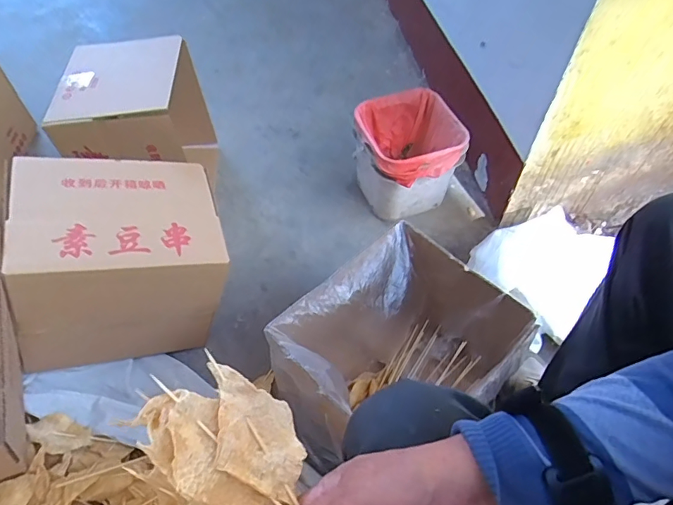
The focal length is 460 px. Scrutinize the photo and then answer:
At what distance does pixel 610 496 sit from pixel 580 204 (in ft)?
2.889

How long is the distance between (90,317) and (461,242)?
740mm

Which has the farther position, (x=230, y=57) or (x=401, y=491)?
(x=230, y=57)

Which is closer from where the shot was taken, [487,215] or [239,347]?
[239,347]

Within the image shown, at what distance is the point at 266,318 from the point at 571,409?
2.232 ft

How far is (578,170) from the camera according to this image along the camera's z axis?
3.050 feet

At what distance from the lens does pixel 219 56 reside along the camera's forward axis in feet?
4.768

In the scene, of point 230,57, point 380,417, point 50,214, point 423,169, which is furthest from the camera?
point 230,57

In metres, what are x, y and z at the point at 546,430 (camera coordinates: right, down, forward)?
(0.132, 0.112, 0.290)

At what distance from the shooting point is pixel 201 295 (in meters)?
0.758

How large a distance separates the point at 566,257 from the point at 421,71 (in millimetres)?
758

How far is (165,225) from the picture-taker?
71.5cm

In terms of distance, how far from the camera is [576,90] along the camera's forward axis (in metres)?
0.766

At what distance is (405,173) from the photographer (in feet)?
2.958

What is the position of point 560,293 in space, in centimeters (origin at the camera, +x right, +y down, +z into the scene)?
(41.8, 7.6, 85.9)

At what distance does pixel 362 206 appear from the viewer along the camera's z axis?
1098 millimetres

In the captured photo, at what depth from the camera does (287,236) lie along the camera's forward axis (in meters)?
1.056

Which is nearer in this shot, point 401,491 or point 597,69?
point 401,491

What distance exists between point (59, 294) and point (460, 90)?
0.950 meters

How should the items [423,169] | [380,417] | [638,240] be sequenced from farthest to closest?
[423,169]
[638,240]
[380,417]

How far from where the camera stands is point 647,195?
1045 millimetres

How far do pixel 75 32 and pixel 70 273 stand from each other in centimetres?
139.3

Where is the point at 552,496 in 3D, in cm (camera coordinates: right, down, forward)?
(12.8, 14.5, 27.3)
